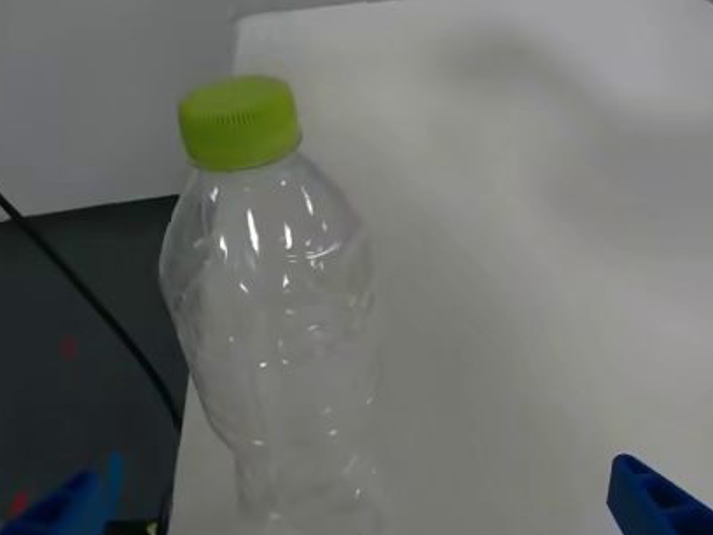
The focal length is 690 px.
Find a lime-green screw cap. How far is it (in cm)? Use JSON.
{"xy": [243, 121], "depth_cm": 17.1}
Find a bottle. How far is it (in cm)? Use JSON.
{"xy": [269, 291], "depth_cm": 18.8}
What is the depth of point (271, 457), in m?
0.223
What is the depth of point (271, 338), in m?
0.194
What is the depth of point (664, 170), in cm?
53.6
